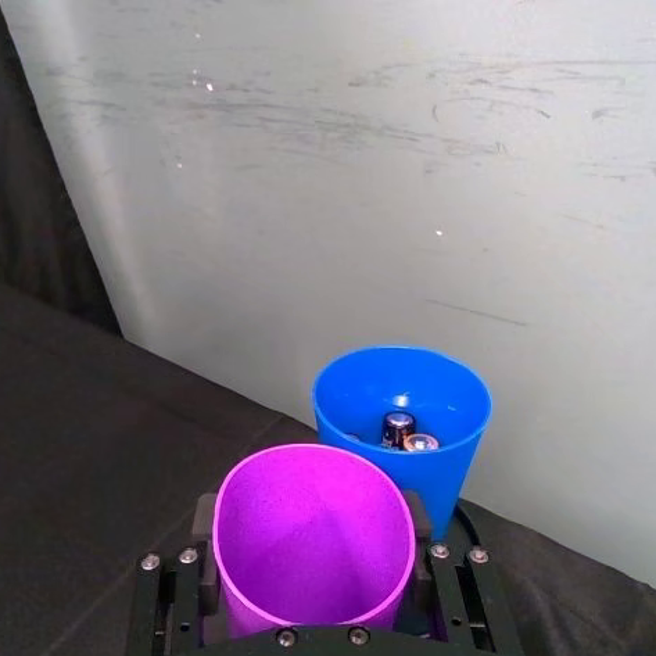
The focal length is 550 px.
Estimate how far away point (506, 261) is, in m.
0.576
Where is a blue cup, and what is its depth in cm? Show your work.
Pixel: (346, 405)
Endpoints: (340, 358), (467, 467)
Span in the image = √((467 − 340)² + (467 − 358)²) = 167 px
True span ≈ 6.5 cm
Depth = focal length × true span / span in the image = 550 × 6.5 / 167 = 21.4 cm
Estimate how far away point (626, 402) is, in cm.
57.5
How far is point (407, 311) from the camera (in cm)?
69.2
